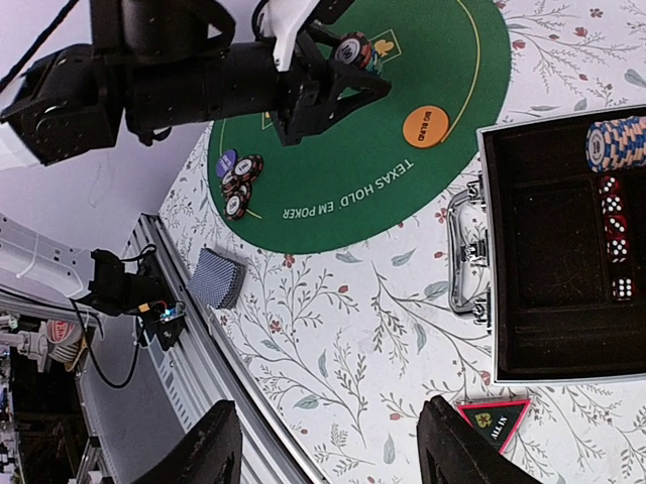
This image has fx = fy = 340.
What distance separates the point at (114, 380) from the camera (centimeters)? I'd say 58.9 centimeters.
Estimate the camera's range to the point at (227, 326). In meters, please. The point at (227, 326) sits about 0.421 meters away.
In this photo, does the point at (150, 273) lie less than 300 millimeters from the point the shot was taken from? No.
